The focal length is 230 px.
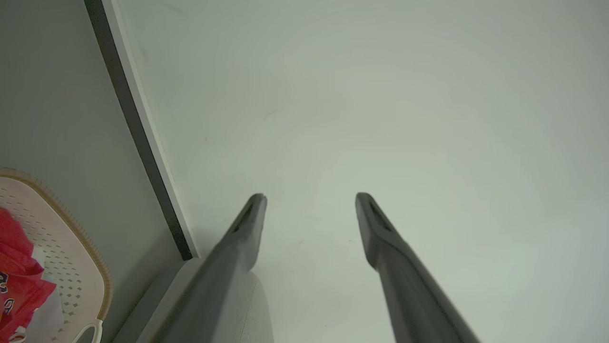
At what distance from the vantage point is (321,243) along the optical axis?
30.55 inches

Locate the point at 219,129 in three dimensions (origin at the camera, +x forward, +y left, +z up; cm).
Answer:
(58.5, 21.5, 13.3)

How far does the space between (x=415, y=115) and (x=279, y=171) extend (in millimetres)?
363

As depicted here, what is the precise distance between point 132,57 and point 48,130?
8.89 inches

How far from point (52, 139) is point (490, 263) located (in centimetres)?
121.3

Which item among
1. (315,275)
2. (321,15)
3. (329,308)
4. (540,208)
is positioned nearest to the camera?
(321,15)

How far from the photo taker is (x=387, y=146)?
0.582 metres

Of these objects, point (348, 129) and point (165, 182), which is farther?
point (165, 182)

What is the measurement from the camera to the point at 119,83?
533 millimetres

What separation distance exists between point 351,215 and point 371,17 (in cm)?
49.6

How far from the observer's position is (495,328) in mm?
963

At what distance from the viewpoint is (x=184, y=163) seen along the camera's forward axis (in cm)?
64.5

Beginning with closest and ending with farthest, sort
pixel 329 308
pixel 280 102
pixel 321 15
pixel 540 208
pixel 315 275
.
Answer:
pixel 321 15 < pixel 280 102 < pixel 540 208 < pixel 315 275 < pixel 329 308

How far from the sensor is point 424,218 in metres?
0.692

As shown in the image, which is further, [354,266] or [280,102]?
[354,266]

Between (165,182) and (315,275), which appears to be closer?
(165,182)

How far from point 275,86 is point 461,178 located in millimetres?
535

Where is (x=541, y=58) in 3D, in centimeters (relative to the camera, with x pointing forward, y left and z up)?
(45.1, -48.8, 25.5)

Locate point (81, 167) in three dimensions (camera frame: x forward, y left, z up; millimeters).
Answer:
(471, 471, 29)

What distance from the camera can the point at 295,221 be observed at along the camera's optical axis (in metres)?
0.731

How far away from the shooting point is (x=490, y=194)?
0.629 metres

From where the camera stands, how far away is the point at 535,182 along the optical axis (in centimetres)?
59.5

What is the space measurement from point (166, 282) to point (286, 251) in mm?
366
